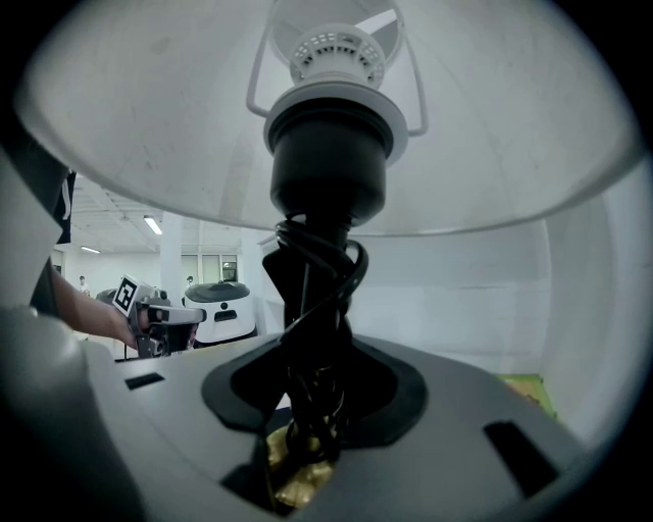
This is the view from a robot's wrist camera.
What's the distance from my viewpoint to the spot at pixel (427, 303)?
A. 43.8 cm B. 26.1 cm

A

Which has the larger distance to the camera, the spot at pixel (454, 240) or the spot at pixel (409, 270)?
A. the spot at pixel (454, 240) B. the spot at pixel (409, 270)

B

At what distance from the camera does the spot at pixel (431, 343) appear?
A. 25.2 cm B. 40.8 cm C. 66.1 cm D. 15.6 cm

B

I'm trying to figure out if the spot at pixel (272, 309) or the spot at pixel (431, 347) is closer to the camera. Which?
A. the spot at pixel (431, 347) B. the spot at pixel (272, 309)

A

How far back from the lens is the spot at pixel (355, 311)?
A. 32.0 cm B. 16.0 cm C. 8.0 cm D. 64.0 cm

D

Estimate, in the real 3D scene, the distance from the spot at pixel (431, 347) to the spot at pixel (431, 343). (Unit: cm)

1.4 cm

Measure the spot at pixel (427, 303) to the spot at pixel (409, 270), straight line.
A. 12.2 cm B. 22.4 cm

A

